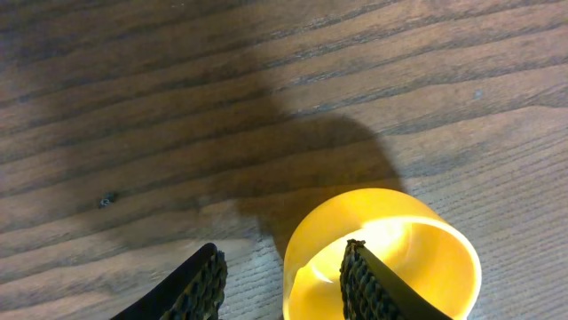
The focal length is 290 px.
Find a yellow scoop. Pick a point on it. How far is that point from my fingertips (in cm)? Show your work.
Where the fingertips would meet: pixel (283, 262), depth ≈ 9.5 cm
Yellow scoop: pixel (377, 216), depth ≈ 8.6 cm
Forward = object depth - fingertip depth = 8.6 - 9.5 = -0.9 cm
Right of the fingertips ≈ 2.8 cm
Down from the fingertips ≈ -1.7 cm
Straight-line distance = √(forward² + right² + down²) = √((-0.9)² + 2.8² + (-1.7)²) = 3.4 cm
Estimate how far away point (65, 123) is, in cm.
9.7
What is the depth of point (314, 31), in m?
0.101
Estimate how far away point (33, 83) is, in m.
0.093
